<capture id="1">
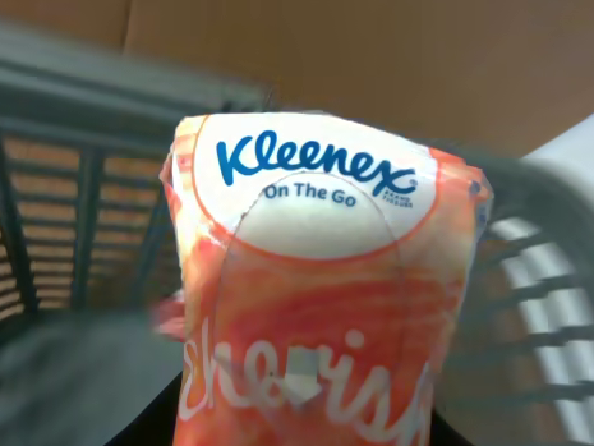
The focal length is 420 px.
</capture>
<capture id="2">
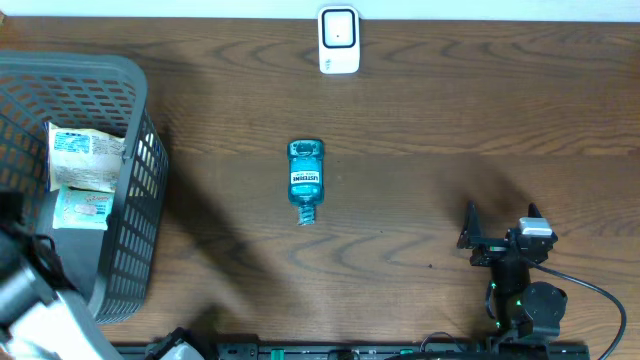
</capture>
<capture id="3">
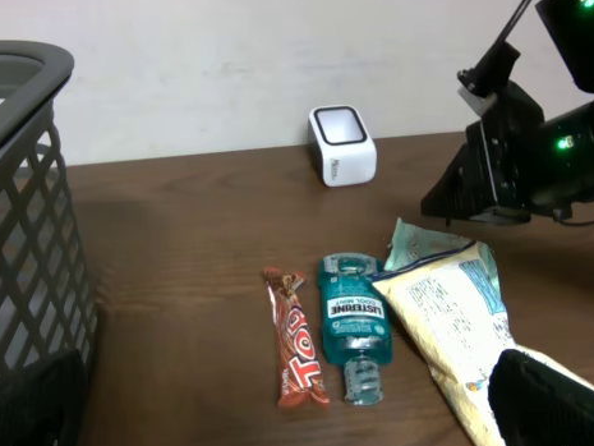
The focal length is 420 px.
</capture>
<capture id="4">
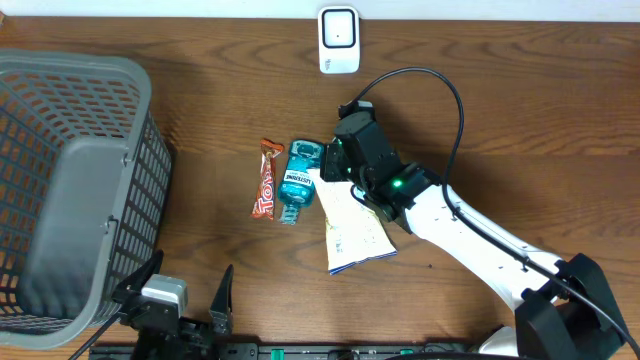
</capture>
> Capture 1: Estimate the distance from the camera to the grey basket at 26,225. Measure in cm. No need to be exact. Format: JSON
{"result_cm": 22}
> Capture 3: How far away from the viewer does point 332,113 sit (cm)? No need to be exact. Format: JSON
{"result_cm": 68}
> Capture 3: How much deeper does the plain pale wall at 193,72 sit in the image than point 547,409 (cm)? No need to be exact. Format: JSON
{"result_cm": 58}
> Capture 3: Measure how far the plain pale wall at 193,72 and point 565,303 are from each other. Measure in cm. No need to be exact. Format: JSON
{"result_cm": 60}
